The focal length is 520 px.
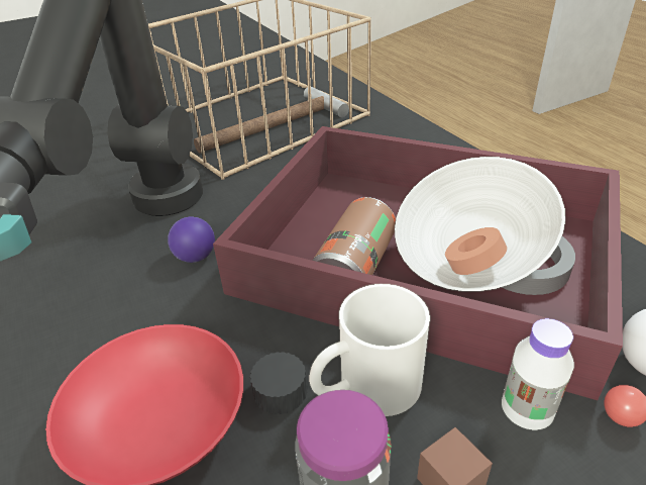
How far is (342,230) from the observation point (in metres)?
0.588

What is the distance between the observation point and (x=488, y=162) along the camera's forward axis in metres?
0.630

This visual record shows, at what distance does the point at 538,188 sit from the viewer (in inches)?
23.40

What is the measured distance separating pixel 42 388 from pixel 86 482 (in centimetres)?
15.7

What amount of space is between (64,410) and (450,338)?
1.182 feet

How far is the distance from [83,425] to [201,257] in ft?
0.774

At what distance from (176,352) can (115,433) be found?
92mm

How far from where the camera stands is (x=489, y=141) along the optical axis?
2674 mm

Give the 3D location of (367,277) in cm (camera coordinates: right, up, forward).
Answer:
(4.4, -3.4, 51.5)

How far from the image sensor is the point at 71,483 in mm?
441

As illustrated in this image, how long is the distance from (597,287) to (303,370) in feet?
1.041

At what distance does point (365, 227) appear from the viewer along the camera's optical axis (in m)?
0.593

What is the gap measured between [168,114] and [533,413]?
54.5 centimetres

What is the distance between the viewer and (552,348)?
0.407 meters

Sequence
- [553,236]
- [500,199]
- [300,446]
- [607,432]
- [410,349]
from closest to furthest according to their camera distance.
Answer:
[300,446] < [410,349] < [607,432] < [553,236] < [500,199]

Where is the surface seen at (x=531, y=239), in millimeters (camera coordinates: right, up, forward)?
(232, 3, 584)

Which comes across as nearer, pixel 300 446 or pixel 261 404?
pixel 300 446

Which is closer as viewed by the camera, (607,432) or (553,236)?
(607,432)

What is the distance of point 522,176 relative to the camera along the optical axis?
610 millimetres

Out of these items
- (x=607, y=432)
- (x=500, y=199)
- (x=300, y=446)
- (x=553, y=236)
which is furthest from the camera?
(x=500, y=199)

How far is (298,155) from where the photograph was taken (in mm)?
716

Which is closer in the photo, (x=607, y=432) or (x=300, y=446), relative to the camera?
(x=300, y=446)

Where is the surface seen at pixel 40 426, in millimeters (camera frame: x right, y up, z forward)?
(-261, -170, 485)
